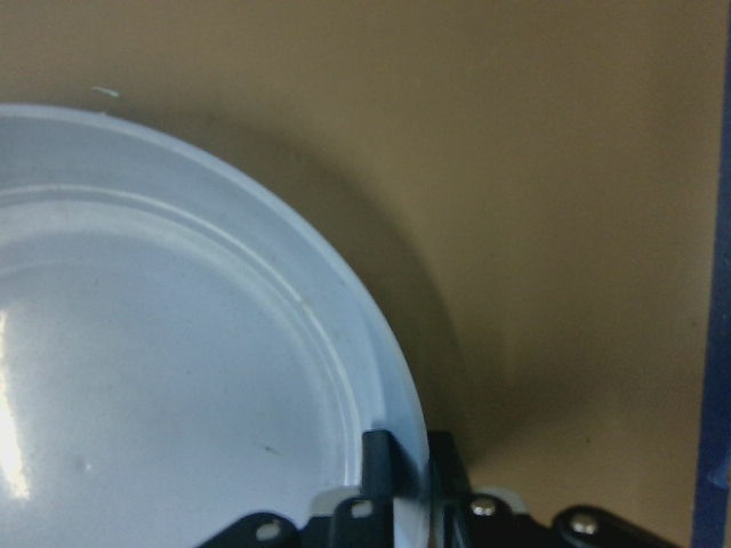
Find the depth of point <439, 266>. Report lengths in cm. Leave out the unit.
14.9

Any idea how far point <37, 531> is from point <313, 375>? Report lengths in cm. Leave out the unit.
10.5

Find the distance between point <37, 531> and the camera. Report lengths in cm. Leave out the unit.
16.6

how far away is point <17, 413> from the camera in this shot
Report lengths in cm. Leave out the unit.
15.9

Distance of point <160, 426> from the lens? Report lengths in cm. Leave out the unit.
15.9

